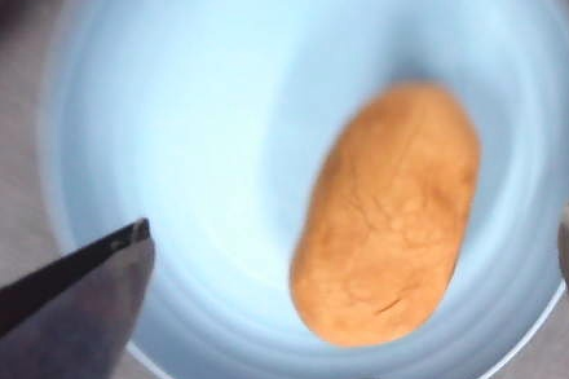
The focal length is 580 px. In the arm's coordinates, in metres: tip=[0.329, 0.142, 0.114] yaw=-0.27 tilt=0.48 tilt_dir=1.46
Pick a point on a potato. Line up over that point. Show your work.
Potato: pixel (378, 252)
Where the gripper would land: (370, 222)
Error right in the picture ≈ 0.002 m
Error up in the picture ≈ -0.009 m
Picture right, in the arm's axes = (cos(yaw), sin(yaw)) = (cos(-0.27), sin(-0.27)) = (0.964, -0.267)
Picture up, in the arm's axes = (-sin(yaw), cos(yaw)) = (0.267, 0.964)
Move = error right * picture right + error up * picture up = 0.002 * (0.964, -0.267) + (-0.009) * (0.267, 0.964) = (0.000, -0.009) m
Target = tip + move = (0.329, 0.142) + (0.000, -0.009) = (0.329, 0.133) m
Distance to move = sqrt(0.000^2 + (-0.009)^2) = 0.009 m
Lined up already (within 0.02 m)? 0.009 < 0.02, so yes
